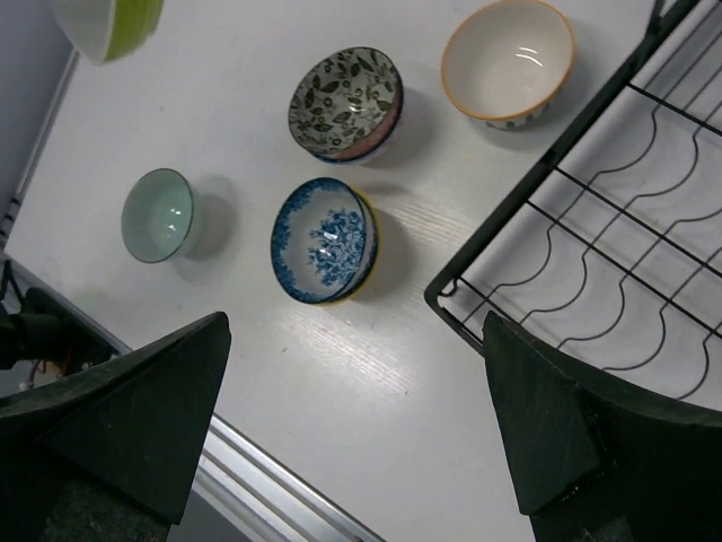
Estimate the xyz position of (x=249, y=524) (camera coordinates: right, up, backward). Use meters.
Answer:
(-0.131, -0.280, -0.481)

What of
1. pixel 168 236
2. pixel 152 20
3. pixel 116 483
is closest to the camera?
pixel 116 483

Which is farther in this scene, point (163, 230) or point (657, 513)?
point (163, 230)

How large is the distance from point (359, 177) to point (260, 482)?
350mm

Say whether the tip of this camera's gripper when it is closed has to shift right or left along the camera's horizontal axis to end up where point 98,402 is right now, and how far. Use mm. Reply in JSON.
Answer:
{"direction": "left", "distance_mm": 44}

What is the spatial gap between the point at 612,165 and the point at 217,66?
49.2 centimetres

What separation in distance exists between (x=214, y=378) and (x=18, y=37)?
84.4 cm

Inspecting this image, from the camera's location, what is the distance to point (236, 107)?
56.1 cm

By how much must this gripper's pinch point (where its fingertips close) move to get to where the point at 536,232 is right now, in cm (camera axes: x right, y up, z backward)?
(15.4, 5.1, -24.5)

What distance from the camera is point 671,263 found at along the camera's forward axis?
34.7 cm

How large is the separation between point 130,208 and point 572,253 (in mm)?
494

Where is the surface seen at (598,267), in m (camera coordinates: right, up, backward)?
(0.190, 0.002, -0.367)

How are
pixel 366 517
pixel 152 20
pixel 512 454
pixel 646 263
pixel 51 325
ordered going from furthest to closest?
pixel 51 325
pixel 366 517
pixel 646 263
pixel 152 20
pixel 512 454

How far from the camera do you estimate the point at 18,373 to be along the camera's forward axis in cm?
66.2

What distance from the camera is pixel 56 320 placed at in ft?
2.020

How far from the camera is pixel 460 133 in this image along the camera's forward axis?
1.456 ft

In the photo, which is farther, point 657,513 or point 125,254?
point 125,254

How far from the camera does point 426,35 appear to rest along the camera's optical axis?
47.1 centimetres

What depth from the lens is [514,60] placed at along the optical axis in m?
0.423

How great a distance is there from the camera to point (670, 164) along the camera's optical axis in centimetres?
36.5

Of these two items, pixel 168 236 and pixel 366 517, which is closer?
pixel 366 517

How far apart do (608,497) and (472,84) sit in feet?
1.398

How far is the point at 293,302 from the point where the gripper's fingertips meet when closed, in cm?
35.5

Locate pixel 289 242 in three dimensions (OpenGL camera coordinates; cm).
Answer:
(-8.2, 2.7, -45.6)

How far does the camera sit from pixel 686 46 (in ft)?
1.199

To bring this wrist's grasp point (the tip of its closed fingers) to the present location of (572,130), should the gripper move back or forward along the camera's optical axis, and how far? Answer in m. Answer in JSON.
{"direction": "forward", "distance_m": 0.199}

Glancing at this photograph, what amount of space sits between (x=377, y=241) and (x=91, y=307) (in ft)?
1.518
